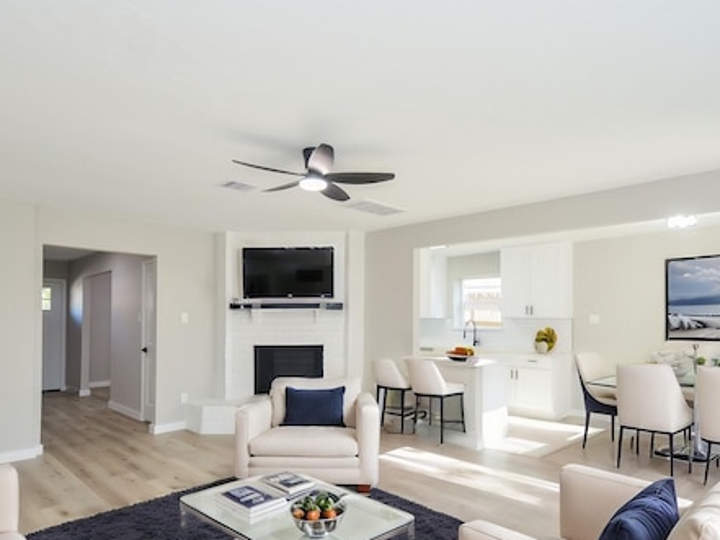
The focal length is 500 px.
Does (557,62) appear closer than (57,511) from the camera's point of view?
Yes

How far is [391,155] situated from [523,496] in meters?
2.60

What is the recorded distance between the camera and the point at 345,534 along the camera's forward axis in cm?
224

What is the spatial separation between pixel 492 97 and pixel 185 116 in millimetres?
1621

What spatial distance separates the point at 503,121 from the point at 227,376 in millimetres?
4568

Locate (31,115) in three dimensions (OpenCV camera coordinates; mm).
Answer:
(-1767, -830, 2744)

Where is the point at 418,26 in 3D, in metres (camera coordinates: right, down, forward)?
(0.22, -0.92, 1.95)

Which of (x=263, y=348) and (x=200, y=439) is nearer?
(x=200, y=439)

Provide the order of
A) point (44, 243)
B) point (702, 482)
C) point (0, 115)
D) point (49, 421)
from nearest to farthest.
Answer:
point (0, 115)
point (702, 482)
point (44, 243)
point (49, 421)

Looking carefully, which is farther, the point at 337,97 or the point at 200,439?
the point at 200,439

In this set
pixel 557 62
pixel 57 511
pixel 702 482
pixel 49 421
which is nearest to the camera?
pixel 557 62

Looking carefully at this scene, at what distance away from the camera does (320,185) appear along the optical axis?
124 inches

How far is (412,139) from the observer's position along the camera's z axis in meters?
3.11

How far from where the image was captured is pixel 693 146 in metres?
3.22

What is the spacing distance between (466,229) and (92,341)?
671cm

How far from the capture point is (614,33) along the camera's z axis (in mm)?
2002

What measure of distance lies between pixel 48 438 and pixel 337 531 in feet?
14.7

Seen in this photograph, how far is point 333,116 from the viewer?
2773 millimetres

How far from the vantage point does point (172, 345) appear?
5.88 m

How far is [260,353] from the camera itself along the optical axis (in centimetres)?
621

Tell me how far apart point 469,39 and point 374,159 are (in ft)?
4.83

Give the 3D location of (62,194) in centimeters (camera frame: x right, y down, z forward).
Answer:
(-263, -66, 447)

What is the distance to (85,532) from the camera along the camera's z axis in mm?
2914
